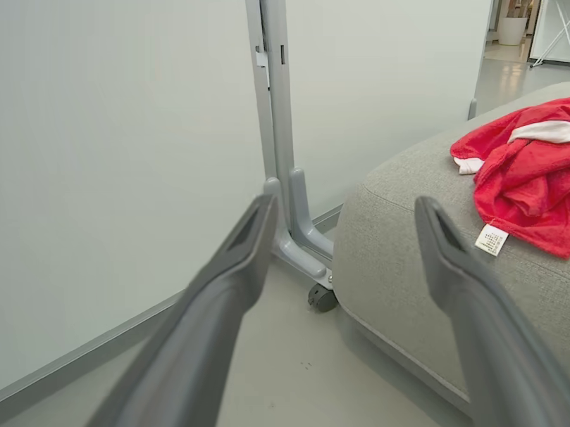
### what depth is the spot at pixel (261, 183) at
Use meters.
It's 0.706 m away.

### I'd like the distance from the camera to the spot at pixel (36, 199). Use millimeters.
I'd say 476 mm.

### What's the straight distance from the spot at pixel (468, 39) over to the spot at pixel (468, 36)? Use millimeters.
~9 mm

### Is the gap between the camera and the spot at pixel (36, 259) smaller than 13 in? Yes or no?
No.

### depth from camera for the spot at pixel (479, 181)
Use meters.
The spot at pixel (479, 181) sits about 0.360 m away.

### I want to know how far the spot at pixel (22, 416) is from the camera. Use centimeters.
Roughly 57.4 cm.

